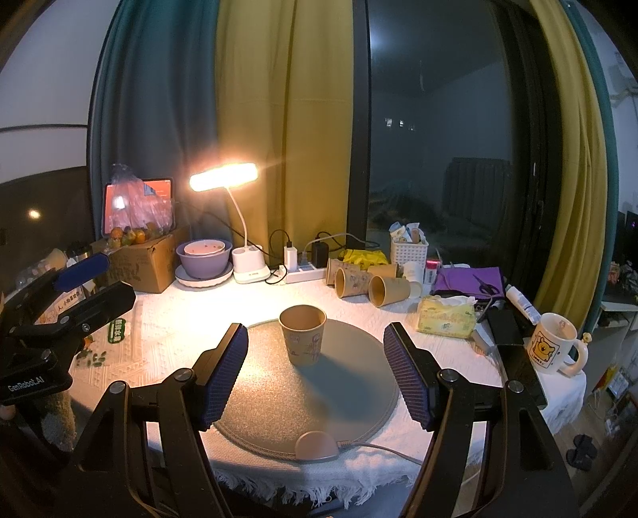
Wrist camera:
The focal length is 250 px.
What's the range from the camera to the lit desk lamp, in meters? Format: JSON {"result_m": 0.497}
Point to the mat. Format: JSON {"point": [310, 398]}
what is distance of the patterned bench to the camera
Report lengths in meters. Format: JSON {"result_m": null}
